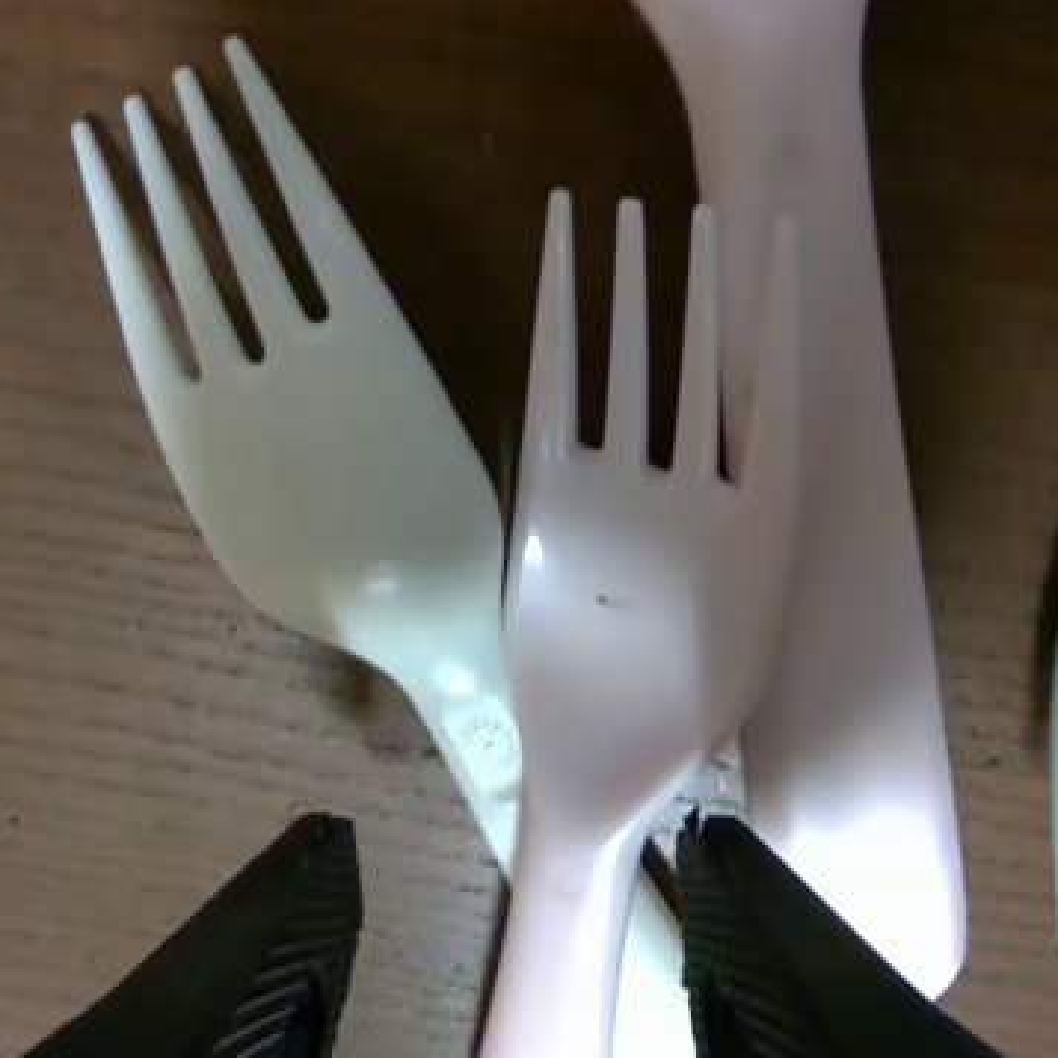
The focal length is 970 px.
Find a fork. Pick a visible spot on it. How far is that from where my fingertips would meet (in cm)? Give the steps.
Where the fingertips would meet: at (492, 866), depth ≈ 9.5 cm
Fork: at (315, 446), depth ≈ 9.1 cm
Ahead = object depth - fingertip depth = 9.1 - 9.5 = -0.4 cm
Right of the fingertips ≈ -1.7 cm
Down from the fingertips ≈ -4.1 cm
Distance = √(ahead² + right² + down²) = √((-0.4)² + (-1.7)² + (-4.1)²) = 4.5 cm
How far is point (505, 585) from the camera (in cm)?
9.2
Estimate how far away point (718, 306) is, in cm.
8.2
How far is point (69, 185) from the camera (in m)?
0.085
